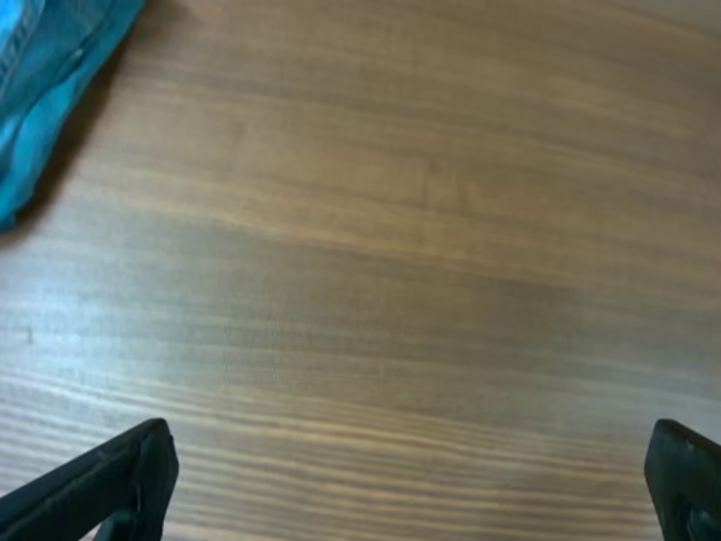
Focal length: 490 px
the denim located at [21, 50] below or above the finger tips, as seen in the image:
above
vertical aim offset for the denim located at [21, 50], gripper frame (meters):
up: 0.063
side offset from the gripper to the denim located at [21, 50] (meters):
left: 0.266
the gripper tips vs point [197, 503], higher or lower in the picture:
higher
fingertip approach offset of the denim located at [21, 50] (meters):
0.287
